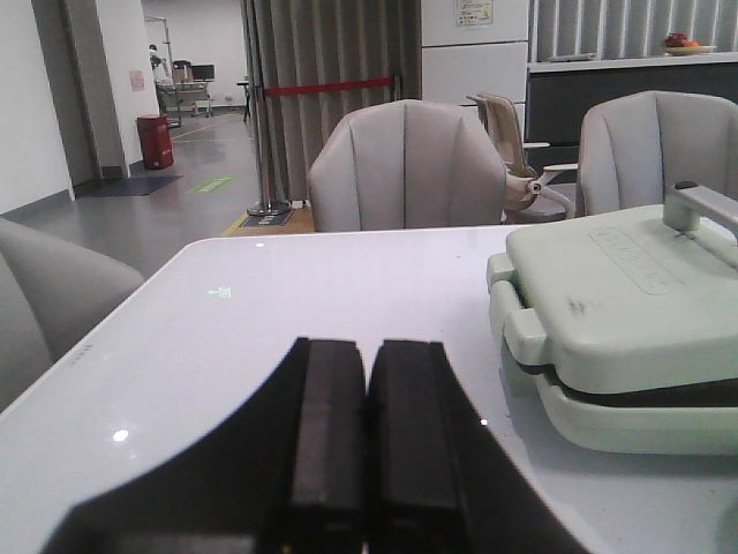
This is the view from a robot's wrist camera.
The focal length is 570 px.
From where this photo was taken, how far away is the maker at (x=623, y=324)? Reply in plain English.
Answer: The range from the camera to the maker at (x=623, y=324) is 14.1 inches.
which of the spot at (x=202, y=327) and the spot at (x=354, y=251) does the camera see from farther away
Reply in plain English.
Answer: Seen from the camera, of the spot at (x=202, y=327) and the spot at (x=354, y=251) the further one is the spot at (x=354, y=251).
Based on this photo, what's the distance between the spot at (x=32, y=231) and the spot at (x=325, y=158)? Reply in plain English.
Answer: The 3D distance between the spot at (x=32, y=231) and the spot at (x=325, y=158) comes to 31.4 inches.
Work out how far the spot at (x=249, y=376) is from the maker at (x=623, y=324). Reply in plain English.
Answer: The segment joining the spot at (x=249, y=376) and the maker at (x=623, y=324) has a length of 13.0 inches.
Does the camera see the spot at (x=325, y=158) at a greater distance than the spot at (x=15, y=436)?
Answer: yes
